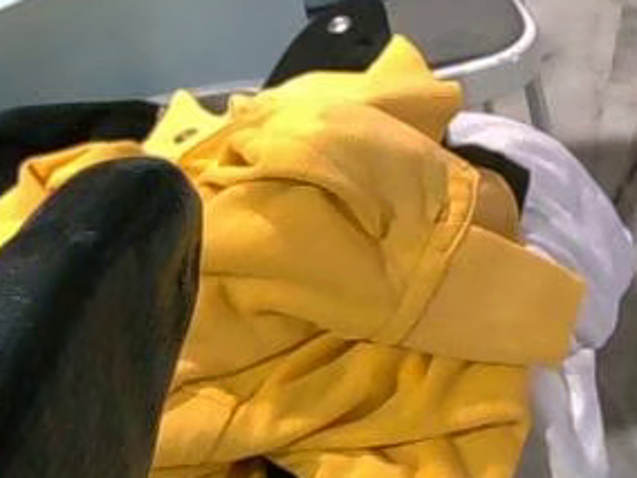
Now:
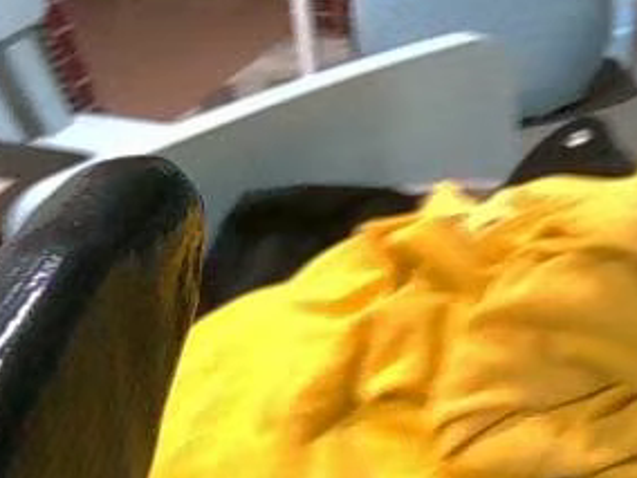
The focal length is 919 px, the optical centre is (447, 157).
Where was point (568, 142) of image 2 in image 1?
[329, 31]
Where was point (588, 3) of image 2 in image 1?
out of view
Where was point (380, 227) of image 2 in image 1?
[48, 163]
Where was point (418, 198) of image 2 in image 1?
[156, 113]
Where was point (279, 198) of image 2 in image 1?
out of view
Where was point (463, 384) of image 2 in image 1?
hidden
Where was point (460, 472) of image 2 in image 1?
hidden
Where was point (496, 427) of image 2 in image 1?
hidden
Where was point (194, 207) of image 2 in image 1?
on the gripper
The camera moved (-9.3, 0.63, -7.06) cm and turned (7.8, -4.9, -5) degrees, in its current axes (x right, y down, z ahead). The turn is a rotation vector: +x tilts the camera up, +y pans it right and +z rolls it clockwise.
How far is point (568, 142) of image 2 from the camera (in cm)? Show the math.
Same point in image 1: (329, 31)
Lens distortion: small
Corrected for the turn = (329, 31) rotated by (-7.8, 4.9, 5) degrees = (415, 151)
Shift in x = 415 - 568 = -153 px
Pixels from centre = 415 - 447 = -32 px
Depth = (focal length × move right - pixels from centre × move ahead) / shift = (919 × (-9.3) - (-32) × (-7.06)) / (-153) = (-8546.7 - 225.92) / (-153) = -8772.62 / (-153) = 57.3 cm
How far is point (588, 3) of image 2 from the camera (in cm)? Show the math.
Same point in image 1: out of view, so can't triangulate
Depth ≈ 101.3 cm
